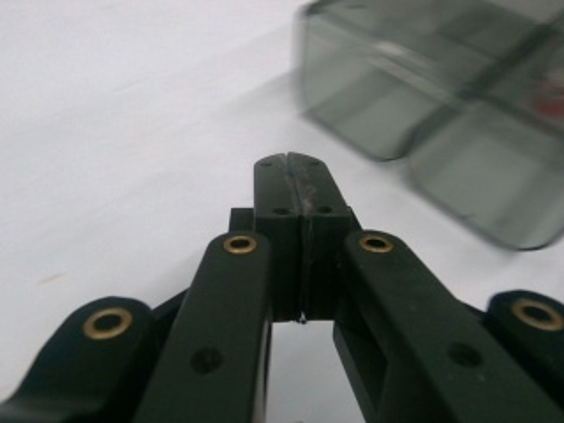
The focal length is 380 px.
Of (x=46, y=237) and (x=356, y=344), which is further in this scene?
(x=46, y=237)

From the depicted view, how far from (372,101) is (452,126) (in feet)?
0.107

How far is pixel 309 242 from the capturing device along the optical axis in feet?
0.283

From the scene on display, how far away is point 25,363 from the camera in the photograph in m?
0.109

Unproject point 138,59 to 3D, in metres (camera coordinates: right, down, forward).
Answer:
(-0.079, -0.084, 0.205)

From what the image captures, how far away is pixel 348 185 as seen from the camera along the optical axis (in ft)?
0.525

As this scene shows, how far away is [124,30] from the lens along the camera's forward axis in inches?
8.72

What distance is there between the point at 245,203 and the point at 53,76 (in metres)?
0.130

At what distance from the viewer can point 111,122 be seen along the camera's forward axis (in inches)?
6.84

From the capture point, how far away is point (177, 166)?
6.30 inches

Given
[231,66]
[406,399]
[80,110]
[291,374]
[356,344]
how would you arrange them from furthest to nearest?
[231,66], [80,110], [291,374], [356,344], [406,399]

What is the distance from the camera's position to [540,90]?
0.206 meters

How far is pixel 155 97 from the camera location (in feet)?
0.612

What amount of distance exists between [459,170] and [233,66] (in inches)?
5.06

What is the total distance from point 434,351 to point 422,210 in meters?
0.111

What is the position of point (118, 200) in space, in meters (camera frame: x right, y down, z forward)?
(-0.065, -0.005, 0.148)

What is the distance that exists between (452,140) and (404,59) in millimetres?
33

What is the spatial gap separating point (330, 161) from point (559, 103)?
5.09 inches

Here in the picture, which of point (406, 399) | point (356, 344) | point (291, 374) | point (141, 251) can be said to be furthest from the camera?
point (141, 251)

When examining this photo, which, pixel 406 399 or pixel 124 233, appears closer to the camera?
pixel 406 399

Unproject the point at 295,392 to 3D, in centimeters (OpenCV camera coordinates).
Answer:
(0.4, 5.3, 11.2)

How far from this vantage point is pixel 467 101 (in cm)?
12.3

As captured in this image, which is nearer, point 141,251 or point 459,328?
point 459,328
